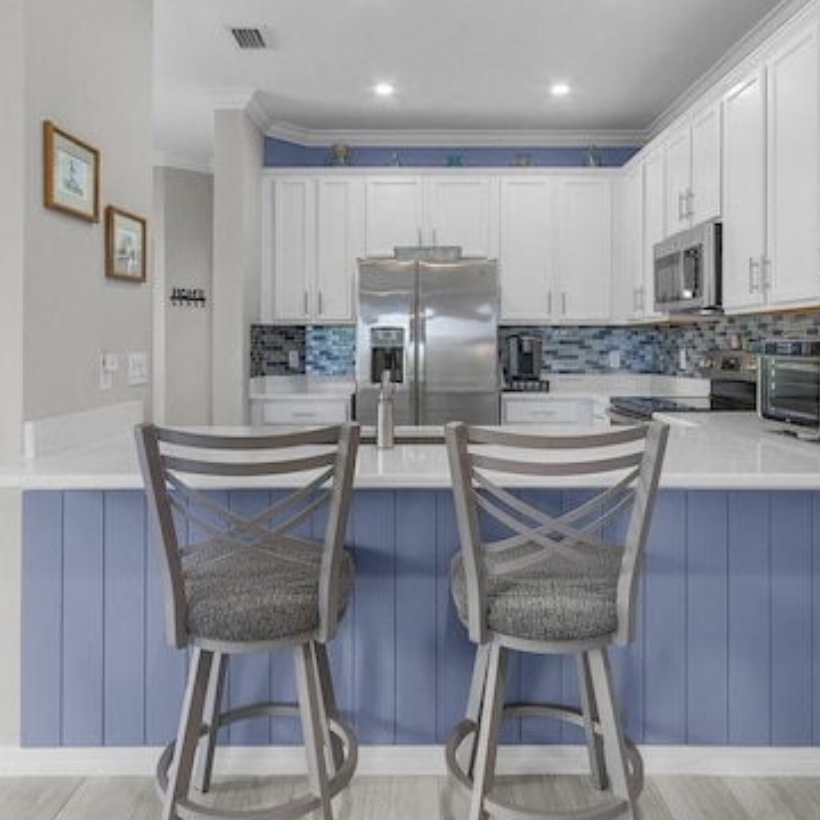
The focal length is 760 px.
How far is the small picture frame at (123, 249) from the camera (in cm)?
285.4
